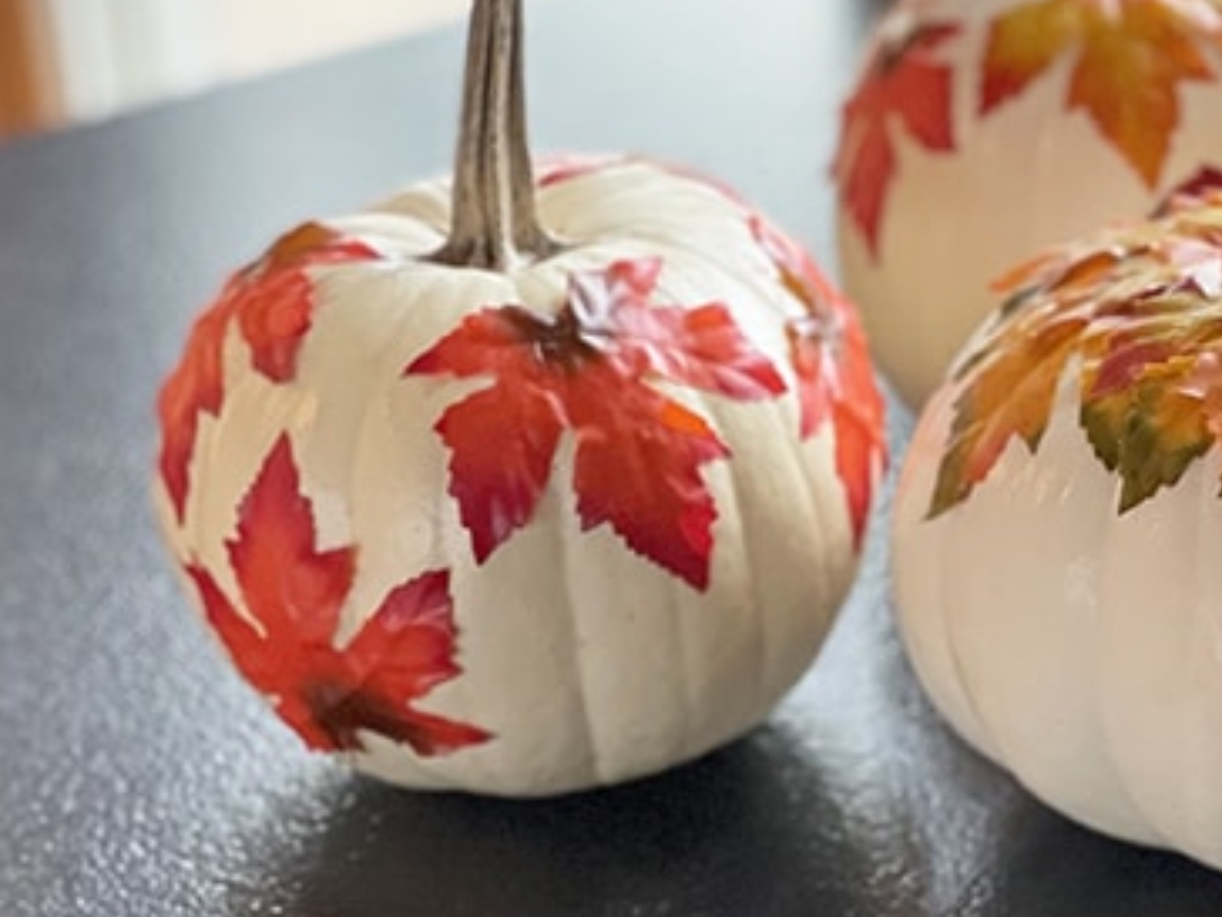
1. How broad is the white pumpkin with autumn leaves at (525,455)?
The width of the white pumpkin with autumn leaves at (525,455) is 17 centimeters.
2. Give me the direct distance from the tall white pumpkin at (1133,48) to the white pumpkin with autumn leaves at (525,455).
The tall white pumpkin at (1133,48) and the white pumpkin with autumn leaves at (525,455) sit about 26 centimeters from each other.
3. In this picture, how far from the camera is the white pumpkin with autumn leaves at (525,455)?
The camera is separated from the white pumpkin with autumn leaves at (525,455) by 149 centimeters.
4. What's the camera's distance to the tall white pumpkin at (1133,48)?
The camera is separated from the tall white pumpkin at (1133,48) by 167 centimeters.
